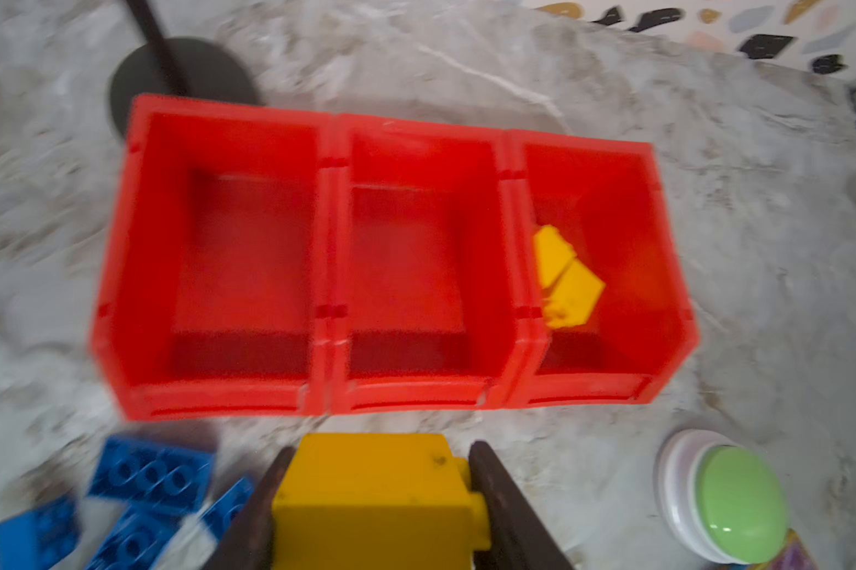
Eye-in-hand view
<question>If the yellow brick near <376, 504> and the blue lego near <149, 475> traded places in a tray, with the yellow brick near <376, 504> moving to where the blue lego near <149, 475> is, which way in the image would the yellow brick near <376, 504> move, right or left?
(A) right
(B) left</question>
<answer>B</answer>
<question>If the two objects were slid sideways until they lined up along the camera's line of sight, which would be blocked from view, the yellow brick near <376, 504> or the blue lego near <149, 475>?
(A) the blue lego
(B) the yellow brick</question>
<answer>A</answer>
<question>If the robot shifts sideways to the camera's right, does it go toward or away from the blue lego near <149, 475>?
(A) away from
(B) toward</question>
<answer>A</answer>
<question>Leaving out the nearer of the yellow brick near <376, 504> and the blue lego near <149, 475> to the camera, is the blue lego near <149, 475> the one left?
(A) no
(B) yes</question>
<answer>B</answer>
